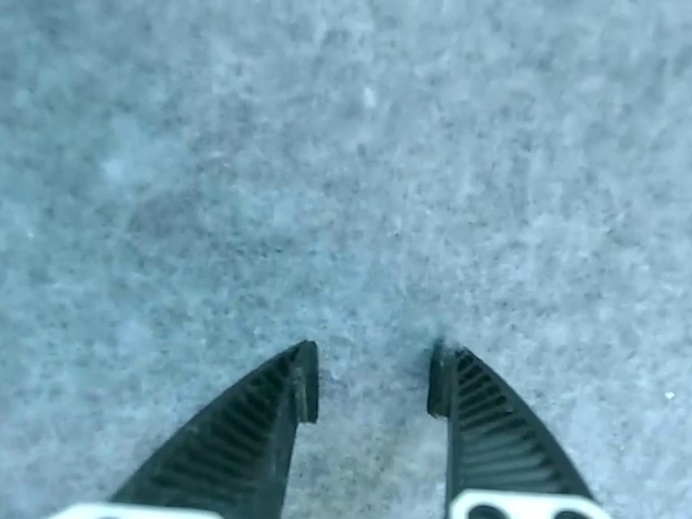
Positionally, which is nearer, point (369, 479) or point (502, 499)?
point (502, 499)

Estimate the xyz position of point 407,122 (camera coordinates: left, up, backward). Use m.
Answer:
(-0.013, 0.030, -0.109)

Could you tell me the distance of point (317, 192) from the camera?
11.2cm

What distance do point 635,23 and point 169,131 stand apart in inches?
4.03

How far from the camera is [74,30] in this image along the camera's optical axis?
10.4 centimetres

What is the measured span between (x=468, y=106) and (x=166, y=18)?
0.065 m

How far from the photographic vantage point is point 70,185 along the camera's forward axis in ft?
0.362

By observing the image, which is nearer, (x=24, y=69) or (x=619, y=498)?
(x=24, y=69)

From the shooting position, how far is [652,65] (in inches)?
4.23

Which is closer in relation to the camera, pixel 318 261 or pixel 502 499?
pixel 502 499

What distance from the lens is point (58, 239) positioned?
113 millimetres

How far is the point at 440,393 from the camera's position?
0.112m

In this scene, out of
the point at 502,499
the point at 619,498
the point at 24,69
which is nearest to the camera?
the point at 502,499

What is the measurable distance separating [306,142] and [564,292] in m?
0.070

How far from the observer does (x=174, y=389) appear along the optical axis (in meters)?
0.120

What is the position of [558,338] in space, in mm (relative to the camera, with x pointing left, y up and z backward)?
(-51, -19, -120)

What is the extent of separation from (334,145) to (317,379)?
5.4 cm

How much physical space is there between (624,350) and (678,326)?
14mm

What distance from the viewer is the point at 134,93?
0.350 ft

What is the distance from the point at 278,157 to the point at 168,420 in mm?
68

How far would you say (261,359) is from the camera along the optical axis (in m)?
0.119

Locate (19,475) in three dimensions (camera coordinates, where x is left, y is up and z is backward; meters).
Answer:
(0.079, -0.052, -0.122)

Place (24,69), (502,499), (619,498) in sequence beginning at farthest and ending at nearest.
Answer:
(619,498)
(24,69)
(502,499)
